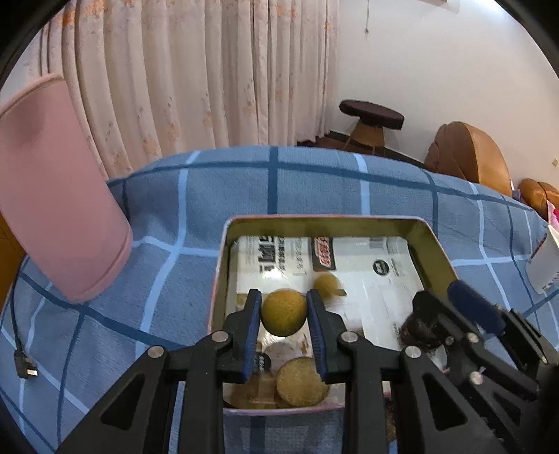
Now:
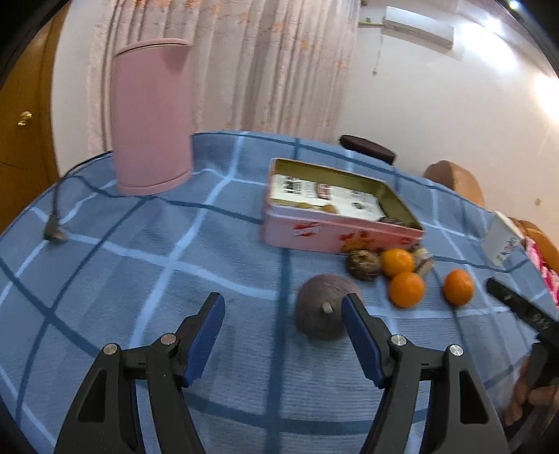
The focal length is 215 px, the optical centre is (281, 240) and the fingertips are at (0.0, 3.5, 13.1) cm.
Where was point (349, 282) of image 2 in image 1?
out of view
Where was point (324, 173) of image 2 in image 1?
[322, 222]
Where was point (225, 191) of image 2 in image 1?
[167, 292]
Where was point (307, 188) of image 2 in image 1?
[297, 253]
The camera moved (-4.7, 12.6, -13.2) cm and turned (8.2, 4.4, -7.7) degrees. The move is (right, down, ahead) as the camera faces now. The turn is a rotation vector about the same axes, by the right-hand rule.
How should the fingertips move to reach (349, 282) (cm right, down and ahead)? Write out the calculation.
Same point in image 1: out of view, so can't triangulate
Estimated depth ~ 14.4 cm
Right of the camera ~ 4.8 cm
Down from the camera ~ 2.9 cm
Offset = (right, down, depth) - fingertips = (4.8, 2.9, 14.4) - (0.0, 3.5, 13.1) = (4.8, -0.6, 1.3) cm
Between the fingers? maybe
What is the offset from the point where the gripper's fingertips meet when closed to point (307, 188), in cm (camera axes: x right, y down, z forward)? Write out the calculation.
Same point in image 1: (297, 253)
Lens distortion: small
With the camera's turn undone = (297, 253) rotated by (-8.2, -4.4, 7.7) degrees = (277, 285)
Parallax in y = 285 - 188 = 97 px
Pixels from centre = 285 - 240 = 45 px
Depth = (focal length * move down - pixels from centre * move ahead) / parallax = (215 * 12.6 - 45 * (-13.2)) / 97 = (2709 - (-594)) / 97 = 3303 / 97 = 34.1 cm
Right of the camera ~ 4.3 cm
Down from the camera ~ -8.4 cm
Offset = (right, down, depth) - fingertips = (4.3, -8.4, 34.1) - (0.0, 3.5, 13.1) = (4.3, -11.9, 21.0) cm
Between the fingers? no
